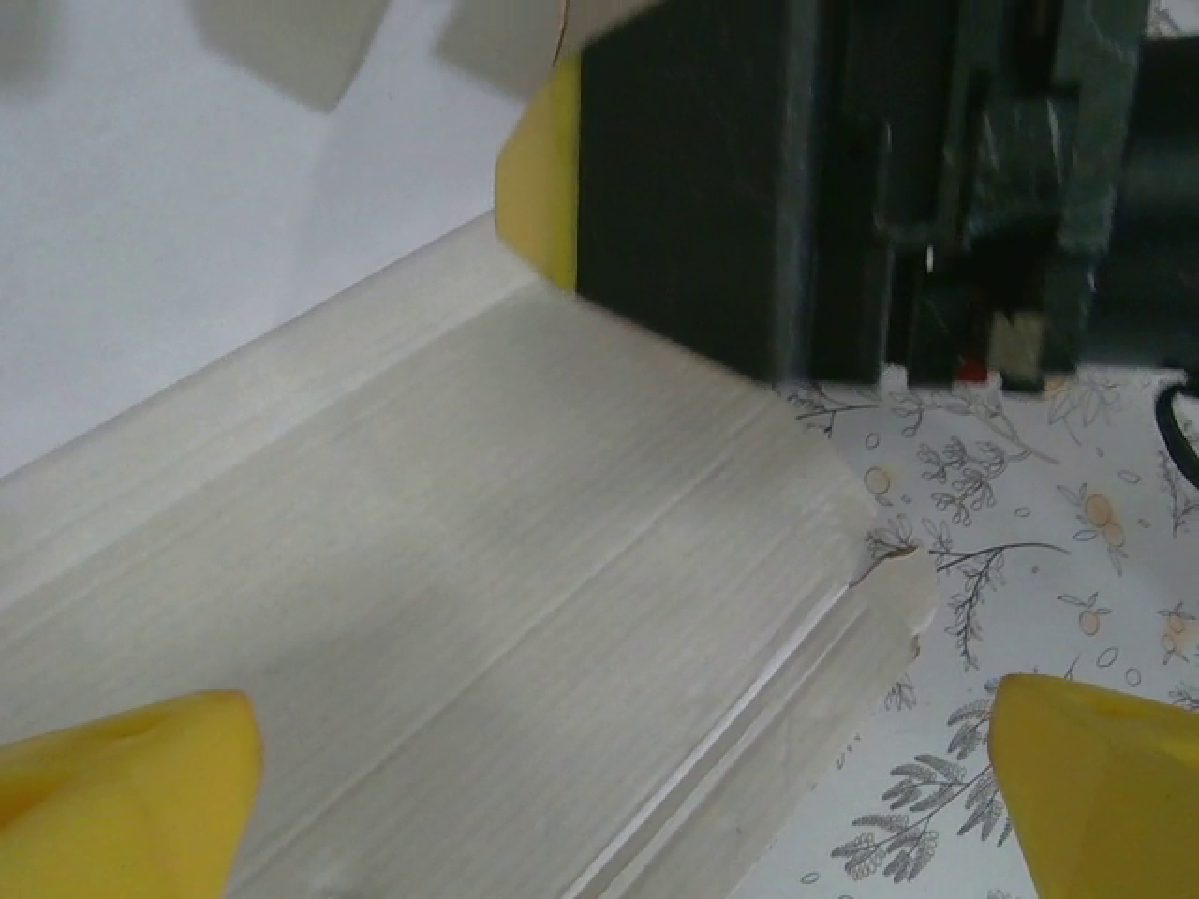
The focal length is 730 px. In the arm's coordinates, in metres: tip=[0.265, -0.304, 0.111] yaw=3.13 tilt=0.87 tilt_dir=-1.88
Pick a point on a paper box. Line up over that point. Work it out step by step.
Paper box: pixel (488, 562)
Going straight down, the gripper lands at: (495, 724)
Gap right in the image ≈ -0.003 m
Gap up in the image ≈ 0.039 m
Image right, in the arm's axes = (cos(yaw), sin(yaw)) = (cos(3.13), sin(3.13)) = (-1.000, 0.012)
Image up, in the arm's axes = (-sin(yaw), cos(yaw)) = (-0.012, -1.000)
Move = gap right × image right + gap up × image up = -0.003 × (-1.000, 0.012) + 0.039 × (-0.012, -1.000) = (0.003, -0.039) m
Goal = tip + move = (0.265, -0.304) + (0.003, -0.039) = (0.268, -0.343) m
Distance to move = √(0.003² + (-0.039)²) = 0.039 m
Already lined up (within 0.02 m)? 0.039 ≥ 0.02, so no
